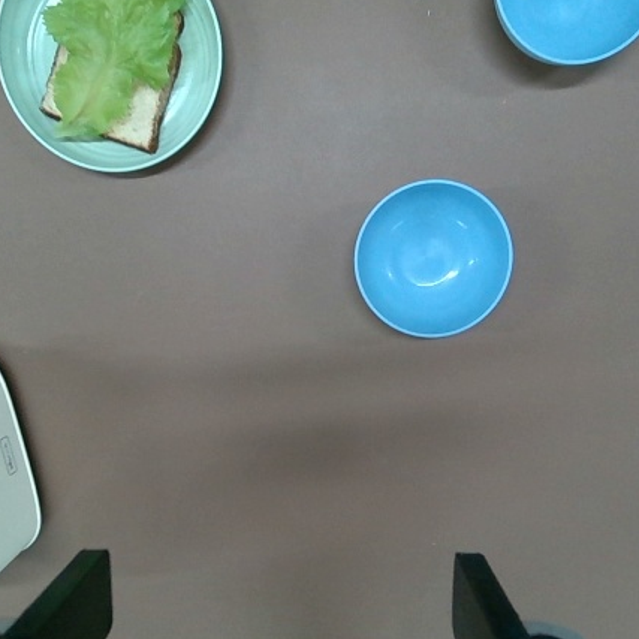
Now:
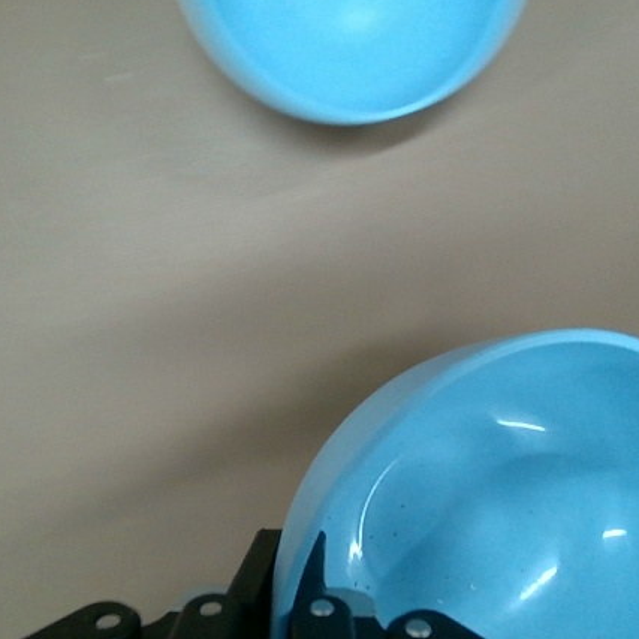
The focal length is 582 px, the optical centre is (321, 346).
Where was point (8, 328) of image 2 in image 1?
[328, 123]
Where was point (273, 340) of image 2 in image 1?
[462, 174]
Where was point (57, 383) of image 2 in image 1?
[341, 161]
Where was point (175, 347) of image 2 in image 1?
[410, 161]
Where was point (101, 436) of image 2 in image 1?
[353, 198]
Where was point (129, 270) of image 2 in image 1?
[401, 111]
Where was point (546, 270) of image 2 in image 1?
[627, 182]
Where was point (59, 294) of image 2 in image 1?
[360, 113]
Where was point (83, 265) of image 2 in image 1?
[378, 102]
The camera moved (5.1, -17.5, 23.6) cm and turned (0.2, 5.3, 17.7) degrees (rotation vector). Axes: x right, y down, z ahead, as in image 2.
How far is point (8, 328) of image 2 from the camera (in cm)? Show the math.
Same point in image 1: (328, 123)
Lens distortion: small
With the camera's turn undone = (328, 123) rotated by (-0.2, -5.3, -17.7) degrees = (206, 140)
Disparity in x = 206 - 8 = 198 px
Pixels from centre = 206 - 321 = -115 px
Depth = (focal length * move right - pixels from centre * move ahead) / disparity = (582 * 5.1 - (-115) * 23.6) / 198 = (2968.2 - (-2714)) / 198 = 5682.2 / 198 = 28.7 cm
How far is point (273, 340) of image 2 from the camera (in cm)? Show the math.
Same point in image 1: (462, 174)
Lens distortion: small
With the camera's turn undone = (462, 174) rotated by (-0.2, -5.3, -17.7) degrees = (349, 152)
Disparity in y = 152 - 340 = -188 px
Pixels from centre = 152 - 346 = -194 px
Depth = (focal length * move down - pixels from centre * move ahead) / disparity = (582 * (-17.5) - (-194) * 23.6) / (-188) = (-10185 - (-4578.4)) / (-188) = -5606.6 / (-188) = 29.8 cm
